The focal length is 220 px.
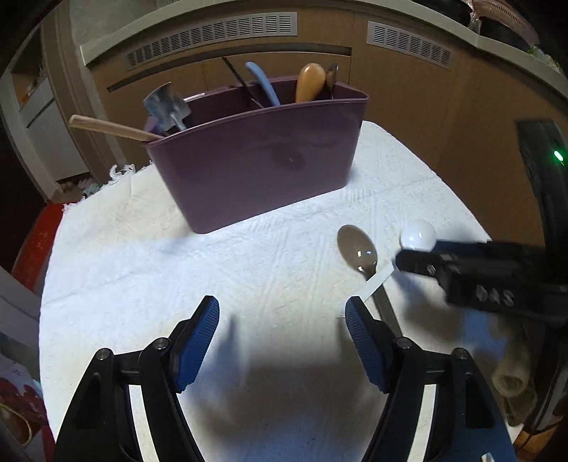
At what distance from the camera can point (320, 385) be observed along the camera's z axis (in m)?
0.124

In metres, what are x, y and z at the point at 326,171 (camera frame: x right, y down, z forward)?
(0.041, -0.066, 0.196)

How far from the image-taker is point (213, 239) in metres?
0.195

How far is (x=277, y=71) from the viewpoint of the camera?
49.7 centimetres

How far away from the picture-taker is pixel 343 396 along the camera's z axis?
0.119m

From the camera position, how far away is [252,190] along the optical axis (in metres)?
0.181

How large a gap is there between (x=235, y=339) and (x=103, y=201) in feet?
0.914

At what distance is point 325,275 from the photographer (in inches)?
6.78

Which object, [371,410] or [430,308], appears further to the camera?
[430,308]

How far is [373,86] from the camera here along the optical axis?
1.619ft

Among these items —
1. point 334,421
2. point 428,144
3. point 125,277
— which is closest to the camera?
point 334,421

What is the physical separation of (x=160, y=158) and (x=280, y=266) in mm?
125

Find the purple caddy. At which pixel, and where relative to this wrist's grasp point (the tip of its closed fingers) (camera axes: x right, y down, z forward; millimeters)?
[256,160], offset (-20, -96, 27)

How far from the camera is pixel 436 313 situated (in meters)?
0.147

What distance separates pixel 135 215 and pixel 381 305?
0.272 meters

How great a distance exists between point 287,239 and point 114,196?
257 millimetres

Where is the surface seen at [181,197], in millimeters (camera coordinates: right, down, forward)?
(-81, -35, 160)

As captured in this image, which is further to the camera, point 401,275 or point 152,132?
point 401,275
